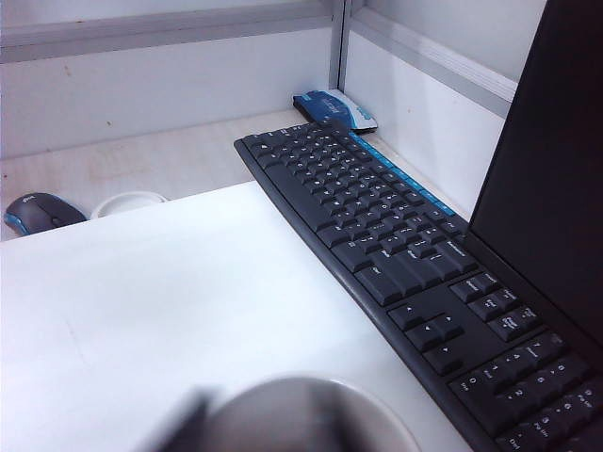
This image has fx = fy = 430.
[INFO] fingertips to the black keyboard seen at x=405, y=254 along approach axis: 23.0 cm
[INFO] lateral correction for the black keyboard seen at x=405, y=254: Right
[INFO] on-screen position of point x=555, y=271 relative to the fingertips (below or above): Above
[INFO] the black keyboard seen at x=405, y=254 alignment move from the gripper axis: 8.6 cm to the right and 12.6 cm down
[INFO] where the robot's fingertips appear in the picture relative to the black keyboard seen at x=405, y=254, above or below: Below
